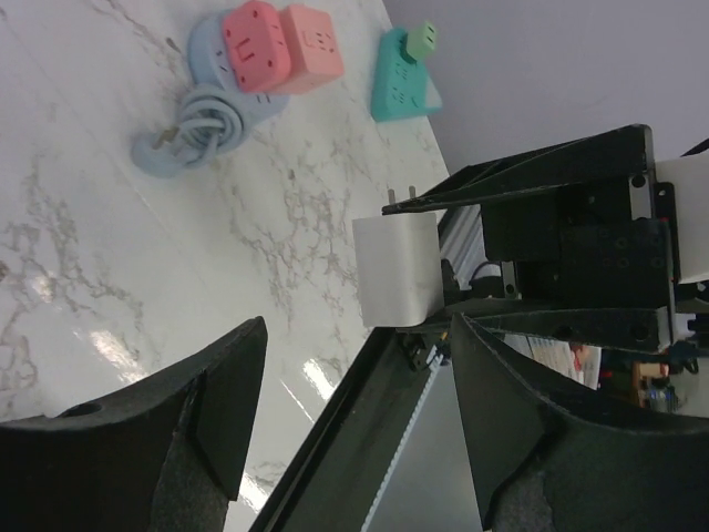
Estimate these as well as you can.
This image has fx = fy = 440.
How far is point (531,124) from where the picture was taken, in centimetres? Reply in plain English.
Along the camera's viewing axis, point (531,124) is 74.6 centimetres out.
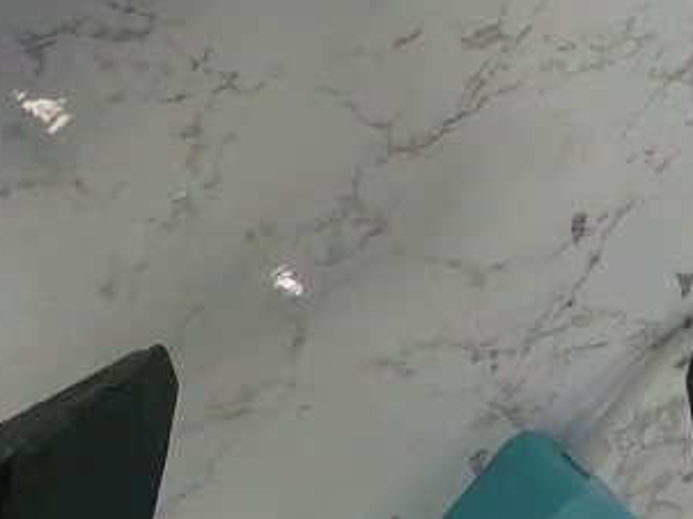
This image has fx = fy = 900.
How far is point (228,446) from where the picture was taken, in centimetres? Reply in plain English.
Along the camera's viewing axis, point (228,446) is 23.8 centimetres out.
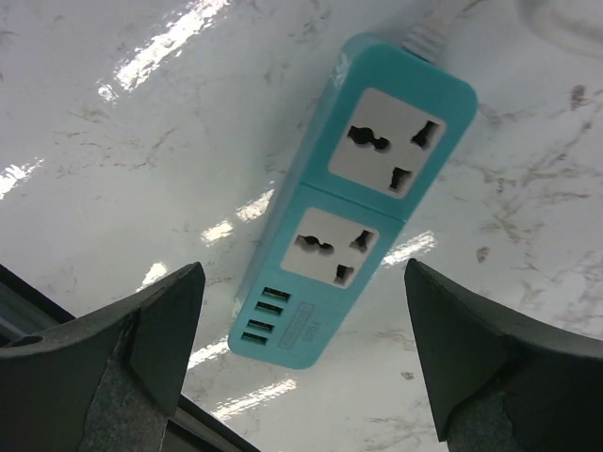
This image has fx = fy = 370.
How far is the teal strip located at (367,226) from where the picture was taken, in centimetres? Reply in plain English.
Along the camera's viewing axis, the teal strip located at (367,226) is 15.3 centimetres out.
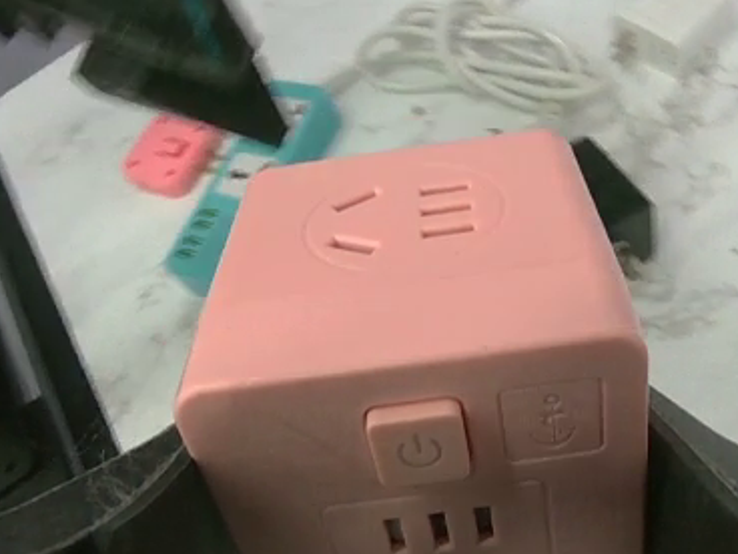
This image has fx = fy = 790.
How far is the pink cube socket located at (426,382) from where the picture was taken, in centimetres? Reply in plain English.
Along the camera's viewing axis, the pink cube socket located at (426,382) is 9.5 centimetres out.
